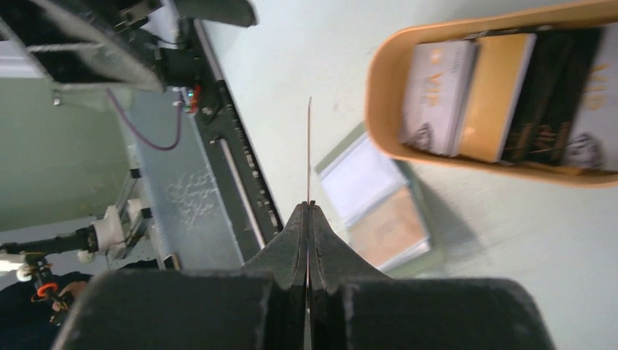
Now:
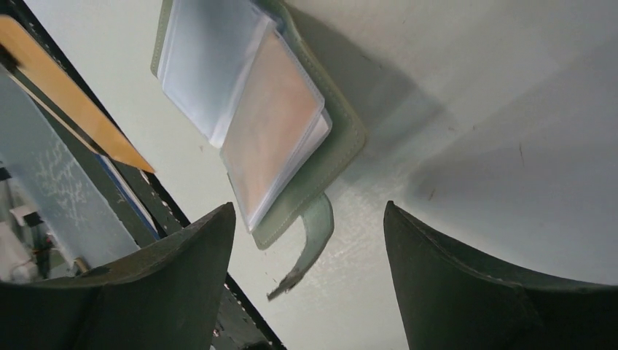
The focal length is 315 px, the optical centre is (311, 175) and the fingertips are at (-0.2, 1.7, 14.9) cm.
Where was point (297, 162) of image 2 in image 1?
[404, 259]
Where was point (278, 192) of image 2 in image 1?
[389, 269]
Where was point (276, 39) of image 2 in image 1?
[407, 193]
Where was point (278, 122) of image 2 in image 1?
[397, 234]
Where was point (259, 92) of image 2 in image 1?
[388, 214]
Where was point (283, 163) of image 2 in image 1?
[395, 255]
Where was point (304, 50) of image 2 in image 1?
[421, 203]
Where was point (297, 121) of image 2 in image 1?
[410, 238]
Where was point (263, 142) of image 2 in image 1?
[385, 239]
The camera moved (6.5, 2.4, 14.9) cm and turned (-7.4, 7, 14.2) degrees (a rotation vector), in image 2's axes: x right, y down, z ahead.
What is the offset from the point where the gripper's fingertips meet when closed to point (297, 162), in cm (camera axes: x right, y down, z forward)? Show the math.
Match in image 1: (404, 259)
Lens distortion: small
Without the rotation = (404, 259) rotated by (7.4, -7, -14.2) degrees = (374, 196)
Shift in x = 374 - 297 = 77 px
Pixels from centre = 374 - 311 = 63 px
Depth = (focal length · move right - pixels from centre · move ahead) / shift = (315 · 6.5 - 63 · 14.9) / 77 = (2047.5 - 938.7) / 77 = 1108.8 / 77 = 14.4 cm
Right of the camera = (x - centre x) · depth / focal length = (297 - 311) · 14.4 / 315 = -0.6 cm
Down from the camera = (y - centre y) · depth / focal length = (162 - 175) · 14.4 / 315 = -0.6 cm
From the fingertips = (right, down, depth) - fingertips = (-0.6, -0.6, 14.4) - (-0.2, 1.7, 14.9) = (-0.4, -2.3, -0.5) cm
Is that point where the fingertips would close? no
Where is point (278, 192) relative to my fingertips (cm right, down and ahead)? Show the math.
Match in image 1: (389, 269)
Lens distortion: small
Without the rotation = (389, 269) rotated by (7.4, -7, -14.2) degrees = (363, 209)
Shift in x = 363 - 278 = 85 px
Pixels from centre = 363 - 311 = 52 px
Depth = (focal length · move right - pixels from centre · move ahead) / shift = (315 · 6.5 - 52 · 14.9) / 85 = (2047.5 - 774.8) / 85 = 1272.7 / 85 = 15.0 cm
Right of the camera = (x - centre x) · depth / focal length = (278 - 311) · 15.0 / 315 = -1.6 cm
Down from the camera = (y - centre y) · depth / focal length = (192 - 175) · 15.0 / 315 = 0.8 cm
From the fingertips = (right, down, depth) - fingertips = (-1.6, 0.8, 15.0) - (-0.2, 1.7, 14.9) = (-1.4, -0.9, 0.1) cm
Is that point where the fingertips would close? maybe
